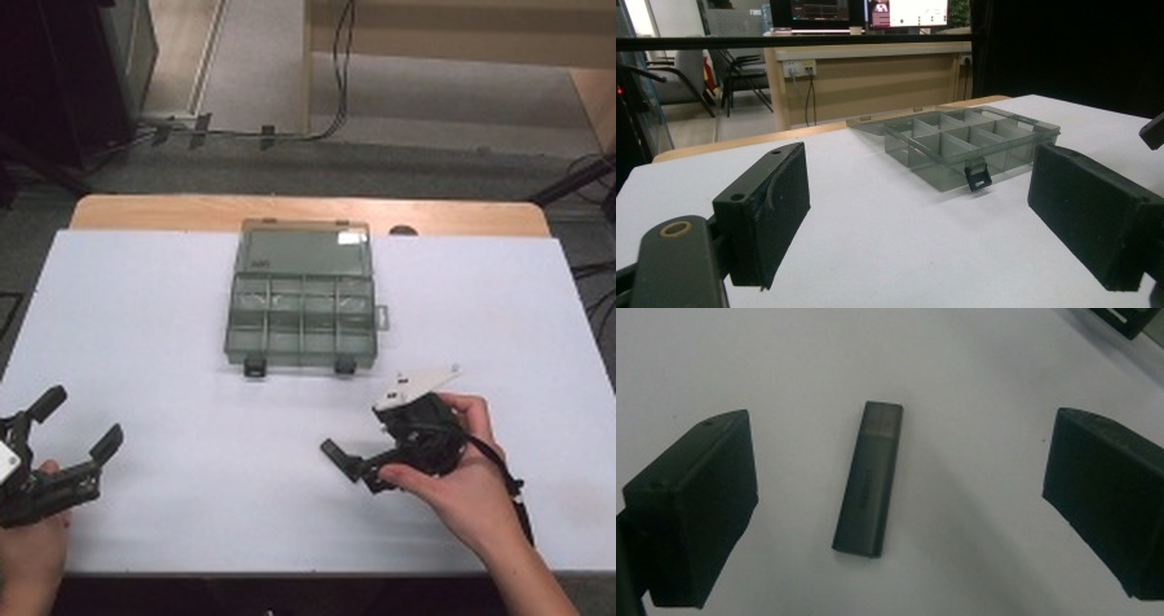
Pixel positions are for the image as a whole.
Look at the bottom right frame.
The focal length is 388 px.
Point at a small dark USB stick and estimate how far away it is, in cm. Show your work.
Pixel: (869, 478)
Edges: (855, 555), (883, 402)
Size in the image = √((883 - 855)² + (555 - 402)²) = 156 px
Physical size ≈ 6.1 cm
Depth = focal length × physical size / size in the image = 388 × 6.1 / 156 = 15.2 cm
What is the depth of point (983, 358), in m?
0.169
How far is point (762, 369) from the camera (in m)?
0.180
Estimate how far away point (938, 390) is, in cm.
16.6
